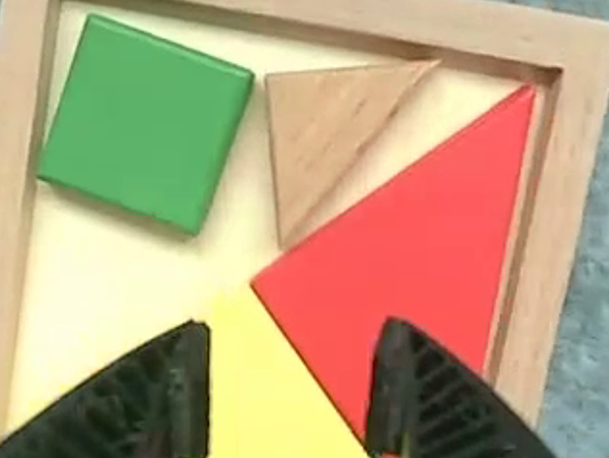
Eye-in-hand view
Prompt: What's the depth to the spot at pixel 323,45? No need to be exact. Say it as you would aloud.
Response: Seventeen centimetres.

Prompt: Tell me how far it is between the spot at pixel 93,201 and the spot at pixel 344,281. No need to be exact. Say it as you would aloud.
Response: Six centimetres.

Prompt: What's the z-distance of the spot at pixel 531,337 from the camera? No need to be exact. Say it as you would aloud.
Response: Eighteen centimetres.

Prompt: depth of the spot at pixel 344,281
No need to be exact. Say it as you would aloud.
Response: Eighteen centimetres.

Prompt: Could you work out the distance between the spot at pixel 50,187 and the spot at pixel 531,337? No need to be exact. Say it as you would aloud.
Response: Ten centimetres.

